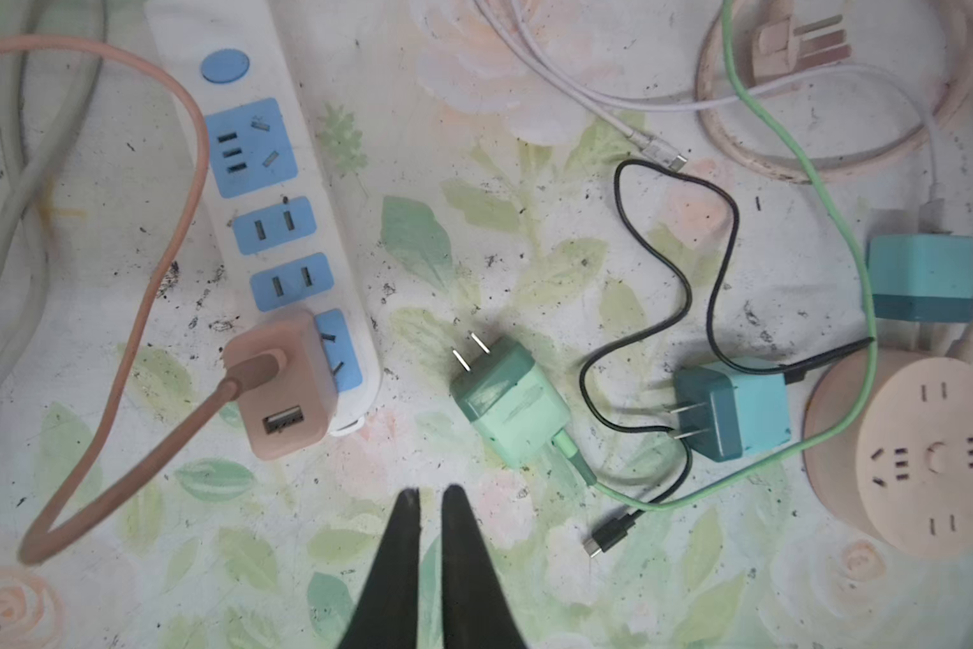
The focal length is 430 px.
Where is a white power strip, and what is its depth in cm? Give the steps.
Pixel: (267, 200)
Endpoints: (213, 225), (327, 189)
Size in pixels = sqrt((327 - 213)^2 + (225 - 189)^2) = 120 px
Real size ≈ 5.0 cm
Distance = focal length * real size / size in pixels = 430 * 5.0 / 120 = 17.9 cm
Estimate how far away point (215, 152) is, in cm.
18.4
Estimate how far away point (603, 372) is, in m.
0.235
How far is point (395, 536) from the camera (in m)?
0.077
